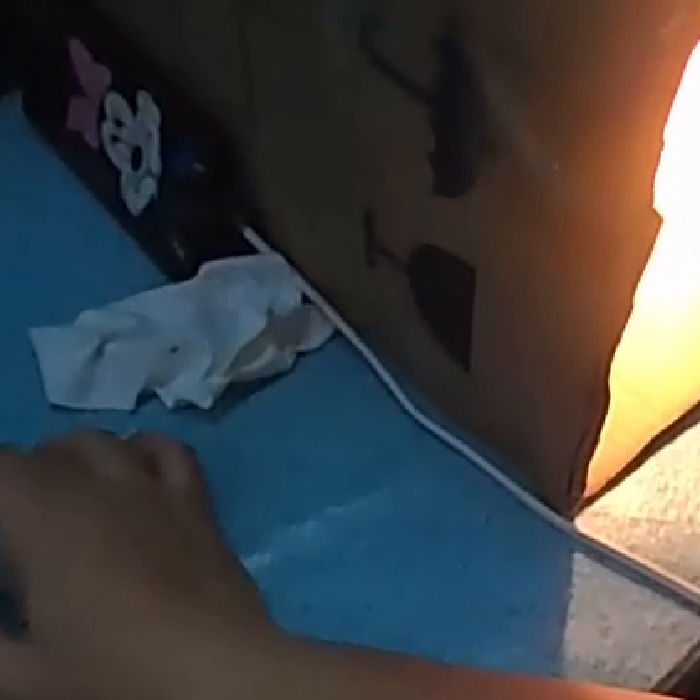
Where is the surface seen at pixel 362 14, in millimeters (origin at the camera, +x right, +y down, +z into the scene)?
(4, -100, 338)

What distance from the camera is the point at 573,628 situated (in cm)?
38.2

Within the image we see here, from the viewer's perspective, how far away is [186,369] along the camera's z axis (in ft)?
1.487

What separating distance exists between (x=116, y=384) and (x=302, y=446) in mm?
79

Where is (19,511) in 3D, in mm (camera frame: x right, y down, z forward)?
(-102, 50, 348)

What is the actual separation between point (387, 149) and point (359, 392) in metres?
0.121

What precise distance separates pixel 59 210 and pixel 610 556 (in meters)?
0.375

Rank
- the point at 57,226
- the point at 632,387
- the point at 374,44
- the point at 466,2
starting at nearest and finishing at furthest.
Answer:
the point at 466,2, the point at 374,44, the point at 632,387, the point at 57,226

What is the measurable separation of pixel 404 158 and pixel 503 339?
0.068m

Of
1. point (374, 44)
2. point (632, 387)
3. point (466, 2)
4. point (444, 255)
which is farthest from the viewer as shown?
point (632, 387)

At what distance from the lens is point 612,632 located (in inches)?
14.98

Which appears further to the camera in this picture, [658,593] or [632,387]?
[632,387]

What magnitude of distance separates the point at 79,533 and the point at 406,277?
14.6 centimetres

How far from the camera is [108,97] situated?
499 mm

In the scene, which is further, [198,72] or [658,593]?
[198,72]

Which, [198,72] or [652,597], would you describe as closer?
[652,597]

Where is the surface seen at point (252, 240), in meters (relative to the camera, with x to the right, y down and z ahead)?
(-0.042, -0.047, 0.490)

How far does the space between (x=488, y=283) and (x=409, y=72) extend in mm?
70

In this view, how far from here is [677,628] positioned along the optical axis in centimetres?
38.2

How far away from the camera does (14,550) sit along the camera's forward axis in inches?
13.68

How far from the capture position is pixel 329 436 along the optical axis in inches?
17.35

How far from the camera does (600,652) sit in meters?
0.375

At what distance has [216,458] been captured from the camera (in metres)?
0.434
